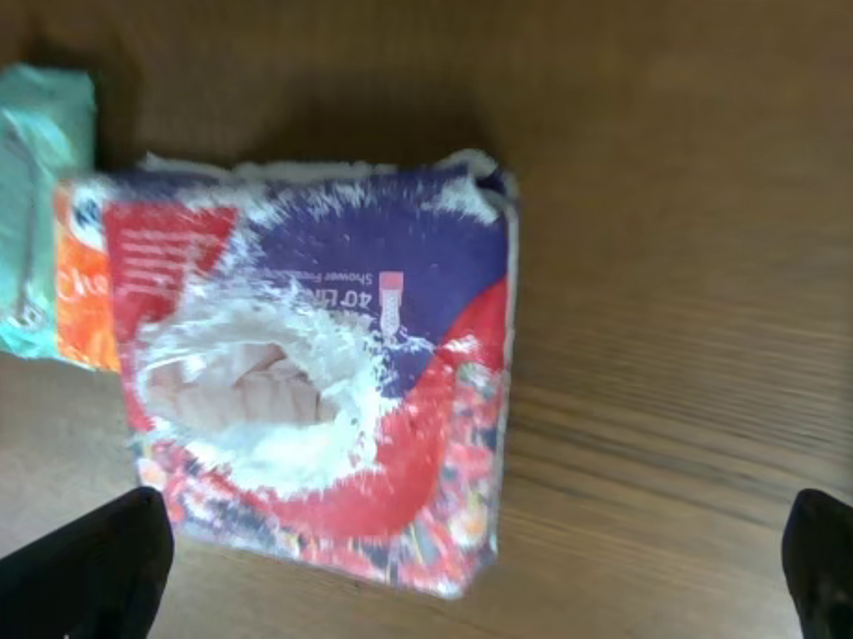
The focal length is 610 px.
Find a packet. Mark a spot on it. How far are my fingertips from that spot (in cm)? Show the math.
Where the fingertips would meet: at (467, 523), depth ≈ 9.5 cm
Packet: at (314, 294), depth ≈ 15.9 cm
Forward = object depth - fingertip depth = 15.9 - 9.5 = 6.4 cm
Right of the fingertips ≈ -4.0 cm
Down from the fingertips ≈ -3.7 cm
Total distance = √(forward² + right² + down²) = √(6.4² + (-4.0)² + (-3.7)²) = 8.4 cm
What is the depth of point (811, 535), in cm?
8.0
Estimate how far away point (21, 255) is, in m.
0.231
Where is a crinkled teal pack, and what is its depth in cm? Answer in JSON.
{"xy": [0, 127], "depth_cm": 22.1}
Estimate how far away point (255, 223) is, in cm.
16.2
